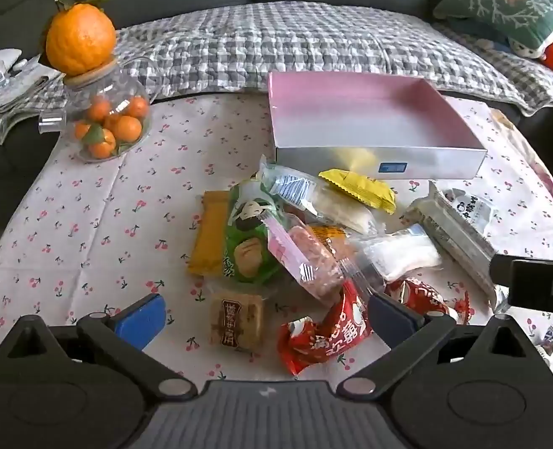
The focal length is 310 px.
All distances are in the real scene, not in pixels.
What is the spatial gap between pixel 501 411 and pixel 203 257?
0.245 m

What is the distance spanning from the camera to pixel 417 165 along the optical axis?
0.311 m

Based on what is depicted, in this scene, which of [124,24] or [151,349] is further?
[124,24]

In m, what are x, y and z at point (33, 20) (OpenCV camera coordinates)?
(-0.839, -0.714, 0.656)

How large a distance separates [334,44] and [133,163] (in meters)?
0.366

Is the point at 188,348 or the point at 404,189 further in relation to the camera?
the point at 404,189

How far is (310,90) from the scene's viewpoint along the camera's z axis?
0.439m

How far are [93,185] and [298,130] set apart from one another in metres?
0.276

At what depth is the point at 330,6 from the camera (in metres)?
0.701

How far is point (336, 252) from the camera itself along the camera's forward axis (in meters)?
0.206

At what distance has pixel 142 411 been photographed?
0.160ft

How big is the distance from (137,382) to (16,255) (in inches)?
14.00

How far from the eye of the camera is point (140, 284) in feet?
0.843

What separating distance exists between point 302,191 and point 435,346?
0.185 meters

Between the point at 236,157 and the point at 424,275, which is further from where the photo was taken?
the point at 236,157

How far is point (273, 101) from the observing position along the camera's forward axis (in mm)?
439

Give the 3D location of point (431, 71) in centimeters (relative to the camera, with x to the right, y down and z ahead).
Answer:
(27.3, -26.5, 44.9)

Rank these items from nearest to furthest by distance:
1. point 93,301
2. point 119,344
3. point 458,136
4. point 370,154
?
point 119,344, point 93,301, point 370,154, point 458,136

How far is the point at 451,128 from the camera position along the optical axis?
0.364 metres

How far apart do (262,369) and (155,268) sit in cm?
13.3

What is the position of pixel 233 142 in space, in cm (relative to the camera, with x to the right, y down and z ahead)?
(-5.4, -10.3, 38.3)

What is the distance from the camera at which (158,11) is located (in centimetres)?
72.6

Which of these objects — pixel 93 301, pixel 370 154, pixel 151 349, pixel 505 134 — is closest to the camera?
pixel 151 349
